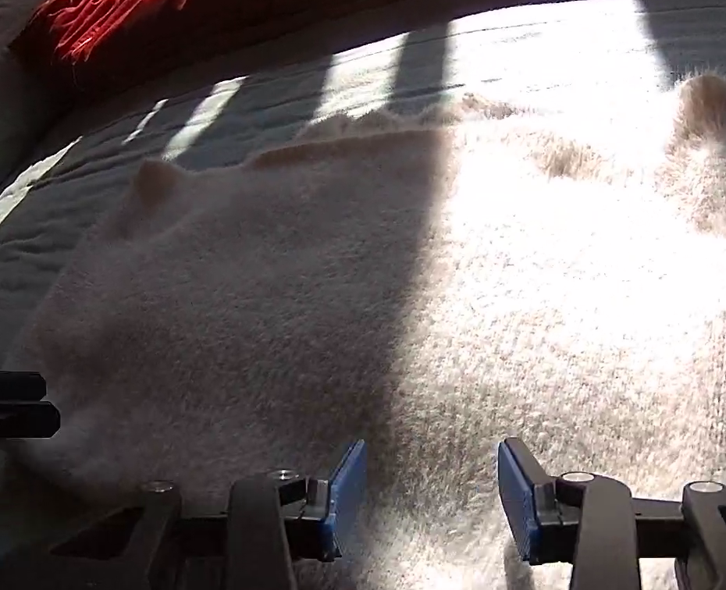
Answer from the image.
**Using depth, how far is point x=144, y=147 from point x=416, y=267 (cm)? Reply in plain English.**
Around 37.6 centimeters, point to point.

**Which one is less deep in the scene, point x=569, y=282 or point x=265, y=552? Reply in plain English.**
I'd say point x=265, y=552.

**What is the distance between the camera and point x=258, y=586 (cm)? Reply in plain English.**
6.7 centimeters or so.

**Order point x=517, y=455 and point x=688, y=393 by distance to the camera: which is closest? Reply in plain English.**
Point x=517, y=455 is closer.

**Check: point x=144, y=147 nearer than 30 centimeters to camera?**
no

**How far does the camera sit from point x=416, y=267 (cm)? Reply in plain English.**
Somewhere near 21.4 centimeters.

